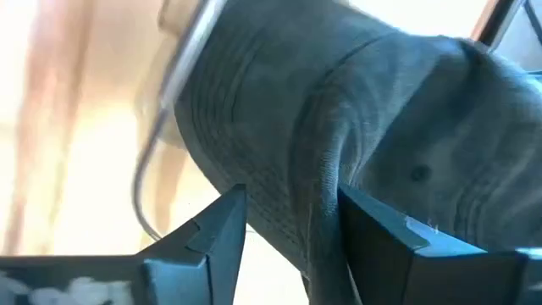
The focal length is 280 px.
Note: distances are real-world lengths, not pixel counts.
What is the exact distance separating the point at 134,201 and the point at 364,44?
179 mm

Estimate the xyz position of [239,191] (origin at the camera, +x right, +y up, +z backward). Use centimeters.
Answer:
(-1.1, -1.3, -9.5)

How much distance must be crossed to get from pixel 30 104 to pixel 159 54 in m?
0.074

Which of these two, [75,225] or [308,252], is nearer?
[308,252]

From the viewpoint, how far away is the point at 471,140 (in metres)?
0.133

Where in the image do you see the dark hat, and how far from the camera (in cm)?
(326, 203), 8.9 cm

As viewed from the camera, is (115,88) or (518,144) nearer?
(518,144)

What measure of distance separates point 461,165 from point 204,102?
0.428 feet

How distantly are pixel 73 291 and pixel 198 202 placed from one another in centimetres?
19.6

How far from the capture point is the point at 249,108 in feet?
0.391

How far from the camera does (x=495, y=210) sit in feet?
0.416

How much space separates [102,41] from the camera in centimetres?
15.4

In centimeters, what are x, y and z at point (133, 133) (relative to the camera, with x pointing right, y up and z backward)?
(-9.1, 1.3, -18.0)

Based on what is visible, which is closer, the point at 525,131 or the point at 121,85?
the point at 525,131

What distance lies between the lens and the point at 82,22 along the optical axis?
146 millimetres

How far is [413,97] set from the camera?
0.427 feet

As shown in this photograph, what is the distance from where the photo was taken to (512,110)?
123 mm

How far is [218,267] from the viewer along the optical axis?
66 millimetres
